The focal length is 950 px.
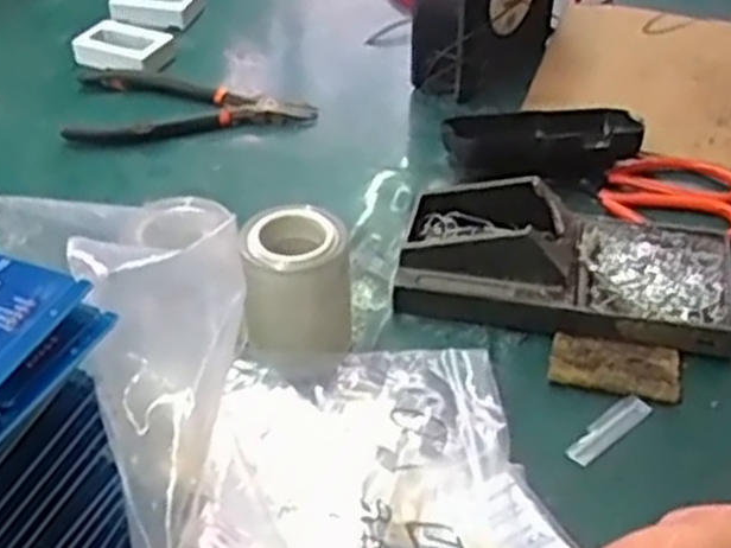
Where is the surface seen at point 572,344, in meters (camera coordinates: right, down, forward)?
(0.096, 0.033, 0.439)

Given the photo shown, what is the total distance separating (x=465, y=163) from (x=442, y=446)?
204 millimetres

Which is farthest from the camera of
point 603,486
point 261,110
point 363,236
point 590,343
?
point 261,110

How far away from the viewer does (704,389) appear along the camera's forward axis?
42.7cm

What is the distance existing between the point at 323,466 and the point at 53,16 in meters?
0.506

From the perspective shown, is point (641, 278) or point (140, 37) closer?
point (641, 278)

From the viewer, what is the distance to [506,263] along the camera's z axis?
450mm

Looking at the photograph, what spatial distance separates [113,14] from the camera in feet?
2.291

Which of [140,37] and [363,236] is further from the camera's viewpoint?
[140,37]

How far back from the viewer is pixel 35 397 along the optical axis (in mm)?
264

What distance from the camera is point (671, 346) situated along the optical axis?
0.439 meters

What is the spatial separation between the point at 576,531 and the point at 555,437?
0.147 feet

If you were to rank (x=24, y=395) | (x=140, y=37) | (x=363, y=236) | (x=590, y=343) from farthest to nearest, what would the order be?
(x=140, y=37)
(x=363, y=236)
(x=590, y=343)
(x=24, y=395)

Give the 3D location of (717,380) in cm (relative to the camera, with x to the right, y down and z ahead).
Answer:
(15.9, 4.8, 43.2)

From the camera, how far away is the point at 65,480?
12.19 inches

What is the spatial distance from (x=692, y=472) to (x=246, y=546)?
0.191m

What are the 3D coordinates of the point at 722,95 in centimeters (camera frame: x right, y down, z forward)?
(21.9, -11.0, 58.7)

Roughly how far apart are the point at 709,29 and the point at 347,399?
0.391 m

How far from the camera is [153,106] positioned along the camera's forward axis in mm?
601

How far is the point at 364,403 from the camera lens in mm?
398

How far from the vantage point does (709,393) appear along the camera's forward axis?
426 mm

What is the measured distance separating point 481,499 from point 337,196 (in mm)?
232
